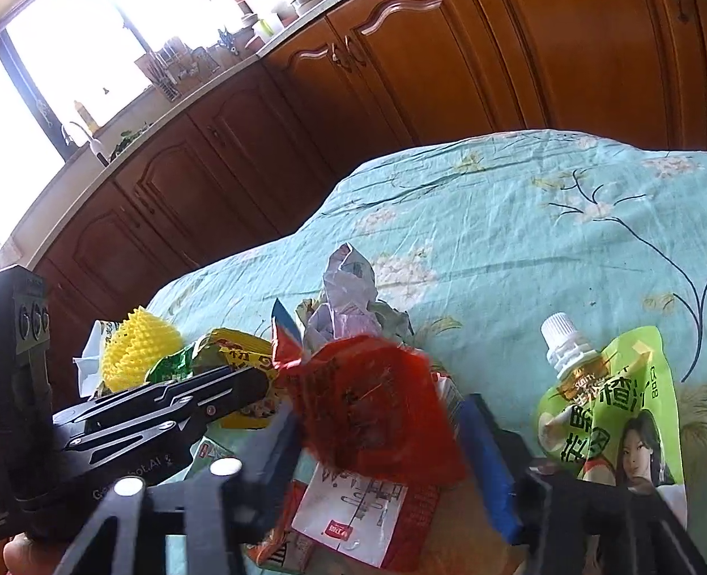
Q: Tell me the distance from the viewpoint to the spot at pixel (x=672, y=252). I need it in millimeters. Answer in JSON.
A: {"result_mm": 135}
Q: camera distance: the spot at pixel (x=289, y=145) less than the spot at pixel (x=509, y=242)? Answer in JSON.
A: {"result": false}
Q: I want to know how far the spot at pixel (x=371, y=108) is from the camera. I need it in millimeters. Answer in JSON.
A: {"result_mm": 1016}
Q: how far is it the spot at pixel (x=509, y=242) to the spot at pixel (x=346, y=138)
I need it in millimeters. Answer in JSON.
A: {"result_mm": 1139}
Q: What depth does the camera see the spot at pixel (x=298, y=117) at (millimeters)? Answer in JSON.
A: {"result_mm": 1297}
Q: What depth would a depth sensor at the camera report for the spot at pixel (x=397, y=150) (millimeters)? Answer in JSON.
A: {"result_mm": 1100}
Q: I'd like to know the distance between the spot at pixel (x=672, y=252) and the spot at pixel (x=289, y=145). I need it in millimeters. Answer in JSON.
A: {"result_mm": 1381}
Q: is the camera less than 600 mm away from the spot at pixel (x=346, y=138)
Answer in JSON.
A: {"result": false}
